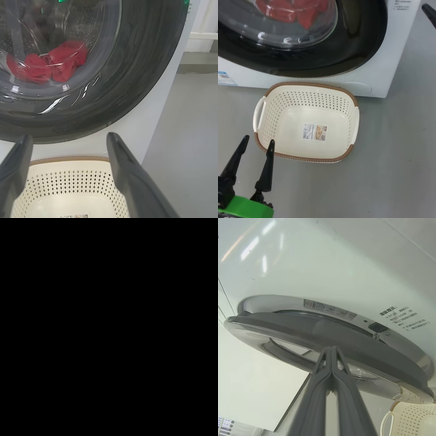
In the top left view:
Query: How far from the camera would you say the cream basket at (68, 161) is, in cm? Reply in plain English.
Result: From the viewpoint of this photo, the cream basket at (68, 161) is 49.6 centimeters away.
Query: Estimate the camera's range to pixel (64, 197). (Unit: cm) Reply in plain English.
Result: The z-distance from the camera to pixel (64, 197) is 54.4 centimeters.
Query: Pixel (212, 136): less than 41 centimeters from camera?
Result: nope
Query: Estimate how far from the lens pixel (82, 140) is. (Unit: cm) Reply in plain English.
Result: The depth of pixel (82, 140) is 49.4 centimeters.
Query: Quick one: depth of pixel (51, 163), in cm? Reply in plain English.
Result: In this image, the depth of pixel (51, 163) is roughly 48.3 centimeters.
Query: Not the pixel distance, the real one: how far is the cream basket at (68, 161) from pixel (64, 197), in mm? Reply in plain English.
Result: The segment joining the cream basket at (68, 161) and pixel (64, 197) has a length of 141 millimeters.
